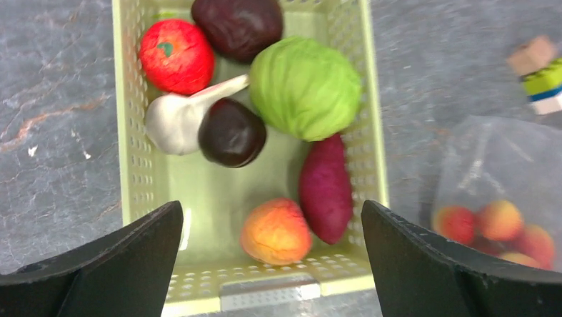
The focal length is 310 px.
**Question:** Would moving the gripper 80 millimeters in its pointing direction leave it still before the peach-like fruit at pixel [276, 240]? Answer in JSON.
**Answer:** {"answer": false}

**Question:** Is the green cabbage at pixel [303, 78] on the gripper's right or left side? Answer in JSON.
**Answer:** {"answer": "right"}

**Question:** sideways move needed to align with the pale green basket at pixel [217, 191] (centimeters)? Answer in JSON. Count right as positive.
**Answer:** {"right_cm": -5.7}

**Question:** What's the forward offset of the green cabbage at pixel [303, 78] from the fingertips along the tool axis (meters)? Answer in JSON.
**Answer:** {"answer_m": 0.123}

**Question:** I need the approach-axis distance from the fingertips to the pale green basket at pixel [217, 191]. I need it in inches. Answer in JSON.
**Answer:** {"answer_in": 4.1}

